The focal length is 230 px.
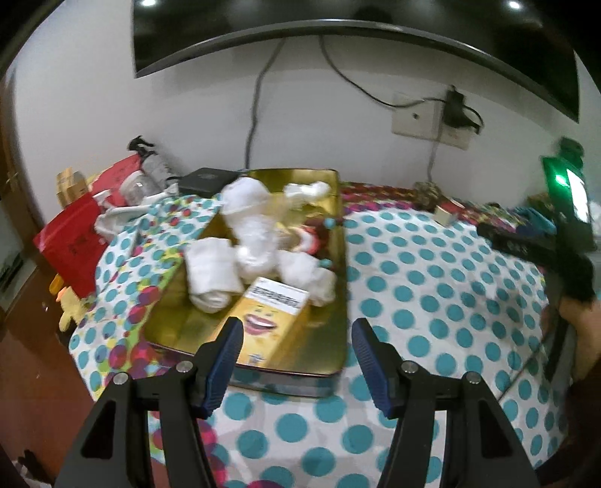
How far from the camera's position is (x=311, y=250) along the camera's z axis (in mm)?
245

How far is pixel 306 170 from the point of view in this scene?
1.246 feet

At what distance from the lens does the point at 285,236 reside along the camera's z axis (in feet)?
0.863

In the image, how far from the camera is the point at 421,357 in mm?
177

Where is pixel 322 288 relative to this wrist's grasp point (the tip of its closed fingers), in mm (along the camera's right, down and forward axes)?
(23, -8, 76)

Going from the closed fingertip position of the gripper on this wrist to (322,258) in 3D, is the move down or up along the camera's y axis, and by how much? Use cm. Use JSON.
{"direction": "up", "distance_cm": 3.5}

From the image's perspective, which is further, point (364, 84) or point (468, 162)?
point (468, 162)

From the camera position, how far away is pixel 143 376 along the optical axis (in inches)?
6.54

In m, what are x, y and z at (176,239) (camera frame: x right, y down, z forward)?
(-0.192, -0.031, 0.332)

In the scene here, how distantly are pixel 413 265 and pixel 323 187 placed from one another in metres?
0.179

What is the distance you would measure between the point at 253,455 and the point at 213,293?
143 millimetres

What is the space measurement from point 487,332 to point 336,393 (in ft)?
0.598

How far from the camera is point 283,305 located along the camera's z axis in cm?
18.8

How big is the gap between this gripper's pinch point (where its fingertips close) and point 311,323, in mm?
87

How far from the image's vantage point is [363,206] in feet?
1.257

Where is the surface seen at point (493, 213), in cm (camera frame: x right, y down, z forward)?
(44.2, -10.4, 37.2)

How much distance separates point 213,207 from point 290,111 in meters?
0.245

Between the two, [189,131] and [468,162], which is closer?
[468,162]

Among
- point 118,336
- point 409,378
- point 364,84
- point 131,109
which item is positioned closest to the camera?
point 409,378

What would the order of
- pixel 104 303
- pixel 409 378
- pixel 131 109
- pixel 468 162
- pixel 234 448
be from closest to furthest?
pixel 409 378 < pixel 234 448 < pixel 104 303 < pixel 468 162 < pixel 131 109

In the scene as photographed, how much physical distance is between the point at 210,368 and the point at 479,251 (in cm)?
38.7

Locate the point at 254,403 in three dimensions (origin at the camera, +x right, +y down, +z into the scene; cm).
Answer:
(-3.4, 11.6, 15.8)

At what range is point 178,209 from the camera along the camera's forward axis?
0.409 m

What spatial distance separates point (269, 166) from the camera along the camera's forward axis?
487mm

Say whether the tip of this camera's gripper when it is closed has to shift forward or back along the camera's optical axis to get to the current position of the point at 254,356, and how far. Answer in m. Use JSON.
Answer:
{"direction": "forward", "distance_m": 0.023}

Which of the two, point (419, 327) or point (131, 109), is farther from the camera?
point (131, 109)

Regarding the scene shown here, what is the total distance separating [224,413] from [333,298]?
14.3 centimetres
